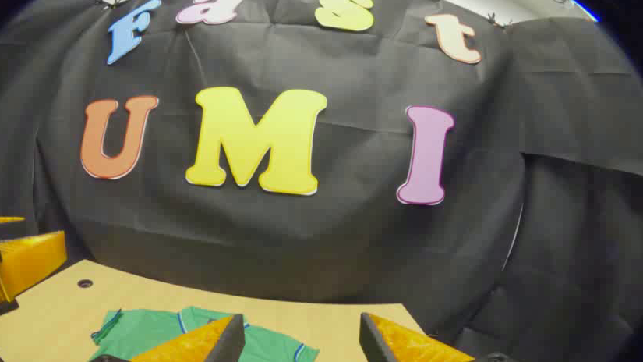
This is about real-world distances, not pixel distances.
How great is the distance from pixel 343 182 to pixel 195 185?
1.292 feet

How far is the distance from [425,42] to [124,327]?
1.255 metres

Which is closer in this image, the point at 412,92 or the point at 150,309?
the point at 150,309

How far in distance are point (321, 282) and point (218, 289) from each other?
309 mm

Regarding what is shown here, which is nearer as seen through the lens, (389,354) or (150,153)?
(389,354)

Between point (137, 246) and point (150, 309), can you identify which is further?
point (137, 246)

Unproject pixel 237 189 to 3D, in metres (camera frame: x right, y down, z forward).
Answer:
(-0.217, 0.024, 0.625)

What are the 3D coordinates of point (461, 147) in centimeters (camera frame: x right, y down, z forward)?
(41.3, -12.2, 65.5)

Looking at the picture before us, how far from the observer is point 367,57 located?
0.666m

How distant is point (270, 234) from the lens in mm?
623

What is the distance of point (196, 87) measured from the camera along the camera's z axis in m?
0.620

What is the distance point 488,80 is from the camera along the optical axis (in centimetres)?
66.0

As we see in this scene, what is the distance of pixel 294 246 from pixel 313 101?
439 millimetres

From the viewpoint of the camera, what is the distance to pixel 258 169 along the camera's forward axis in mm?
630

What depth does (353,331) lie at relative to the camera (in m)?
0.517

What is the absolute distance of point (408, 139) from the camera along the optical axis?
646 mm

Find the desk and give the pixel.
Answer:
(52, 328)

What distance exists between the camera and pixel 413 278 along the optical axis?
67.4 centimetres
